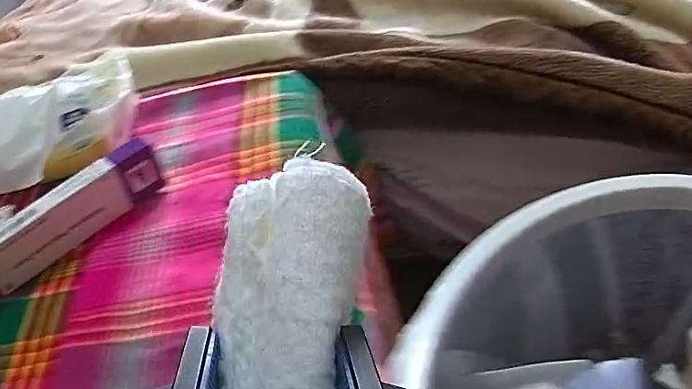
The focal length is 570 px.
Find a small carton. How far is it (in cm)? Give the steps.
Position in the image: (124, 178)
Edge pixels: (53, 189), (86, 240)
Size in the image = √((86 - 53)² + (240 - 189)²) = 61 px
Physical size ≈ 3.8 cm
Depth = focal length × physical size / size in the image = 570 × 3.8 / 61 = 35.5 cm
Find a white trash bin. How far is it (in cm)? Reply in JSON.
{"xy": [608, 269], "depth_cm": 26.1}
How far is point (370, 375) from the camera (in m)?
0.099
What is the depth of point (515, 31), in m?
0.556
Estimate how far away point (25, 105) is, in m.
0.413
